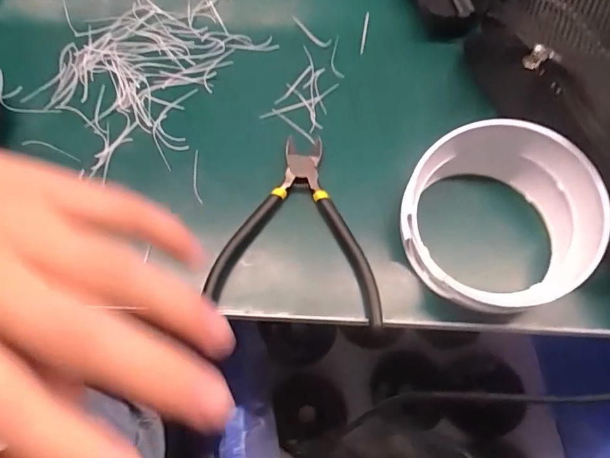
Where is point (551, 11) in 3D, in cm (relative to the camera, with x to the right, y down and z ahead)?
(17.2, -15.1, 31.5)

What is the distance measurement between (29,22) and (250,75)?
0.206 m

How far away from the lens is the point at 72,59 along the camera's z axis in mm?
376

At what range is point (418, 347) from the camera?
0.620 meters

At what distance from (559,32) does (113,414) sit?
19.19 inches

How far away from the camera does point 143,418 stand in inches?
17.61

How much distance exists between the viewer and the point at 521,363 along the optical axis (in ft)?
1.952

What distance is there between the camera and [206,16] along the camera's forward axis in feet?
1.304

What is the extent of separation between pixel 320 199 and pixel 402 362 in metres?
0.388

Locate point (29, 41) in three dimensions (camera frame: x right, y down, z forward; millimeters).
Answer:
(-240, -164, 387)

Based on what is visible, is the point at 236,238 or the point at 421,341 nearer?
the point at 236,238

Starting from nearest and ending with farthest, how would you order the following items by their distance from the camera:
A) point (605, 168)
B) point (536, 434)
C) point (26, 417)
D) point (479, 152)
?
point (26, 417)
point (605, 168)
point (479, 152)
point (536, 434)

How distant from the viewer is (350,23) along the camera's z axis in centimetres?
38.6

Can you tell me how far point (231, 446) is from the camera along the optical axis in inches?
16.41

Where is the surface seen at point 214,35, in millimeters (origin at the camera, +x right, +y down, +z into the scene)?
(-78, -168, 387)

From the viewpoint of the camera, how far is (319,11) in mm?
405

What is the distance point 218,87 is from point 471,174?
8.41 inches

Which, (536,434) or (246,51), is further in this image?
(536,434)

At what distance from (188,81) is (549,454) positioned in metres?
0.605

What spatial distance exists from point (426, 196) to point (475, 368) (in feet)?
1.239

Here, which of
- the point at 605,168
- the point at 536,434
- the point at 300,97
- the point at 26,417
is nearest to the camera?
the point at 26,417

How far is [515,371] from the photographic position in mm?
602

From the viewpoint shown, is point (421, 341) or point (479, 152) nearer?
point (479, 152)
